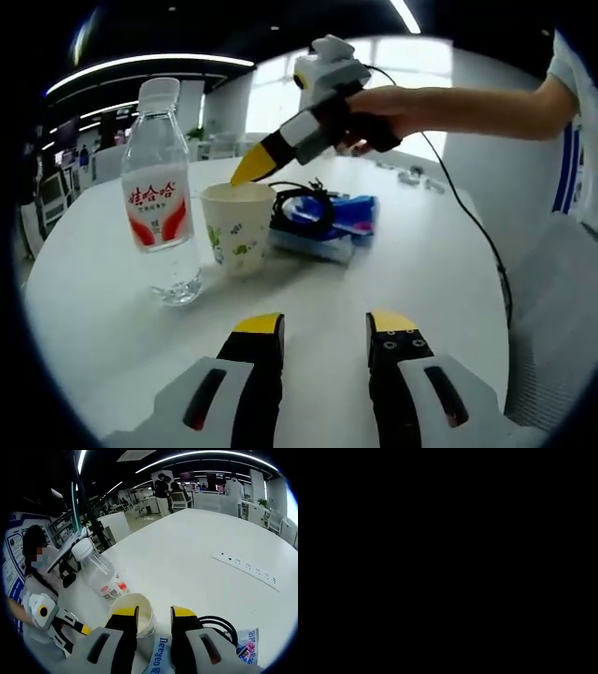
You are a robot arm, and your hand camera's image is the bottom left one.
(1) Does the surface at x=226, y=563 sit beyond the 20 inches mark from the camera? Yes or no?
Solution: No.
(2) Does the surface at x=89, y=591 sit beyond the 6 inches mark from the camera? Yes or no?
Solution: Yes.
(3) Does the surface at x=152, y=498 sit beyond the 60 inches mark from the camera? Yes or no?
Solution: Yes.
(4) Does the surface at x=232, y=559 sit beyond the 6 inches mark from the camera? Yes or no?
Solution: Yes.
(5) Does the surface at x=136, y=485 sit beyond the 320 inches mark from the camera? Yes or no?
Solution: No.
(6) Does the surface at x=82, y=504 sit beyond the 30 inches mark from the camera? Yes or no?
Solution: No.
